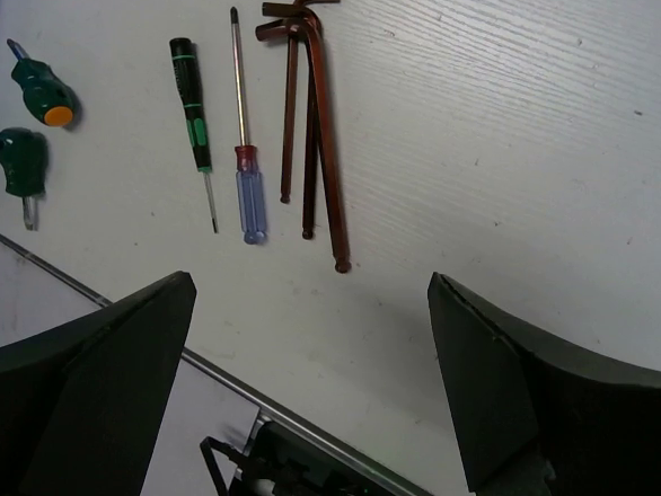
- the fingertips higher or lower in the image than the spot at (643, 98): Lower.
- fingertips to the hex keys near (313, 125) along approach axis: 17.1 cm.
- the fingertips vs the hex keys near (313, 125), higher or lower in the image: Lower.
